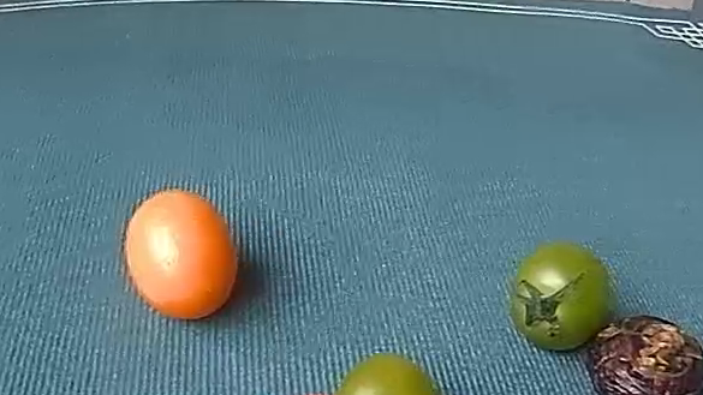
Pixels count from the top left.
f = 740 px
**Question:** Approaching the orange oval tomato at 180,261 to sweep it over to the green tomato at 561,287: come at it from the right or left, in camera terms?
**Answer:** left

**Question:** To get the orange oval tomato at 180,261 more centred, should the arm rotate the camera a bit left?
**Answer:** yes

